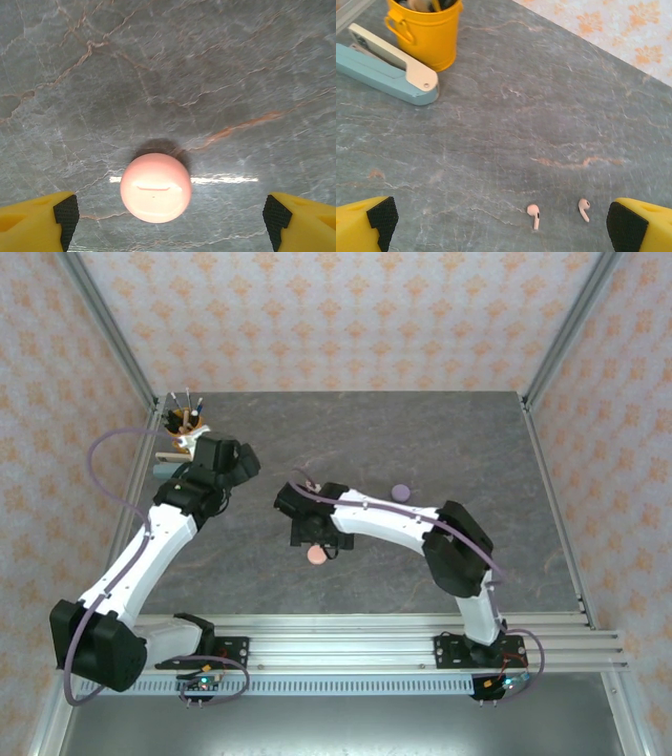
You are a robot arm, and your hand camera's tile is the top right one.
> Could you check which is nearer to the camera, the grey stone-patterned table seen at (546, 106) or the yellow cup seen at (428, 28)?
The closer one is the yellow cup.
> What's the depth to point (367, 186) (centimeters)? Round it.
It's about 27 centimeters away.
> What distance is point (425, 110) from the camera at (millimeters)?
Estimated at 324 millimeters.
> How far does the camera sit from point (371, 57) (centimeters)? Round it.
Approximately 31 centimeters.
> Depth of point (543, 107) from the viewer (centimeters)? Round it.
38 centimeters or so.
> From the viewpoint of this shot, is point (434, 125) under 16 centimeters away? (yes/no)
No.
